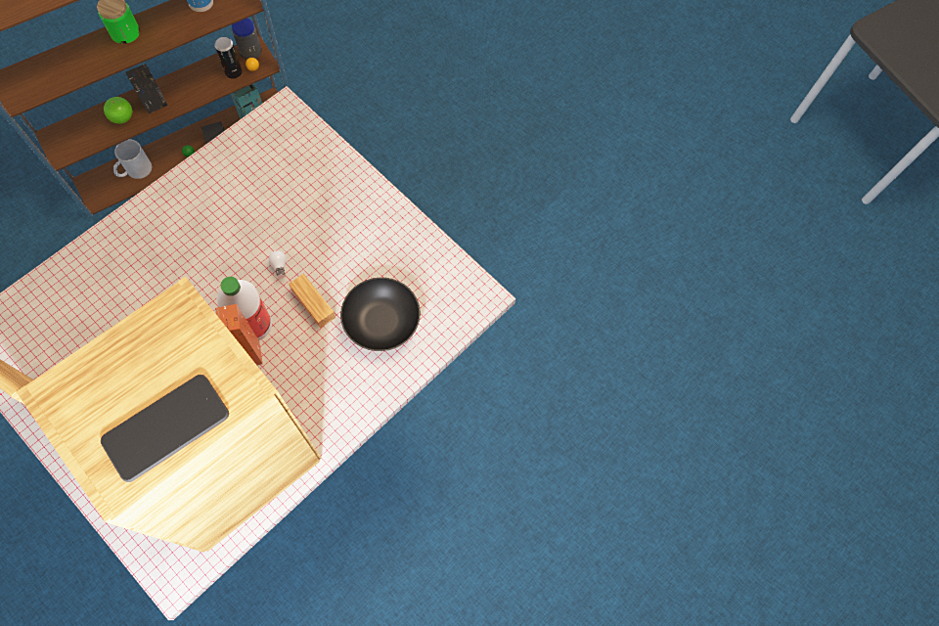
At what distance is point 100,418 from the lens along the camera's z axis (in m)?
0.97

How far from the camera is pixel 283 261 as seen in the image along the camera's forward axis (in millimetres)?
1497

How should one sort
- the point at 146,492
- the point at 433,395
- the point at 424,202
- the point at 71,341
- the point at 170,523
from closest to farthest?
the point at 146,492 < the point at 170,523 < the point at 71,341 < the point at 433,395 < the point at 424,202

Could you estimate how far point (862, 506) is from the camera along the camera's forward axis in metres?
2.30

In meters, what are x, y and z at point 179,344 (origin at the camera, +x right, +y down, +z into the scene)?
(-0.372, 0.041, 1.007)

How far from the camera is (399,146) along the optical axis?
2683 millimetres

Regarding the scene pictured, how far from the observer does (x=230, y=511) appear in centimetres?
123.2

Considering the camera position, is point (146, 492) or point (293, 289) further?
point (293, 289)

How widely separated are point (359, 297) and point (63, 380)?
595 millimetres

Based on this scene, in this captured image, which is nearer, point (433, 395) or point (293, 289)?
point (293, 289)

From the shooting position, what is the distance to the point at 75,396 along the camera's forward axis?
97.6 cm

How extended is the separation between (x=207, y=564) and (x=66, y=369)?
48.3cm

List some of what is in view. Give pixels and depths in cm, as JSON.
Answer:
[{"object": "block", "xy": [312, 300], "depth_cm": 146.3}, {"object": "bottle", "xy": [245, 304], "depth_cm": 133.3}]

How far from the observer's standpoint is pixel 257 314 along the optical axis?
137.7 cm

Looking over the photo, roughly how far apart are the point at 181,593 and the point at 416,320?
1.997 feet

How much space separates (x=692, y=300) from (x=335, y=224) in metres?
1.38

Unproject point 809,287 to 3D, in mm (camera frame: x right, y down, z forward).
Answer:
(1107, -84, 2555)

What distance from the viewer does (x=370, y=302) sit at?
1494mm
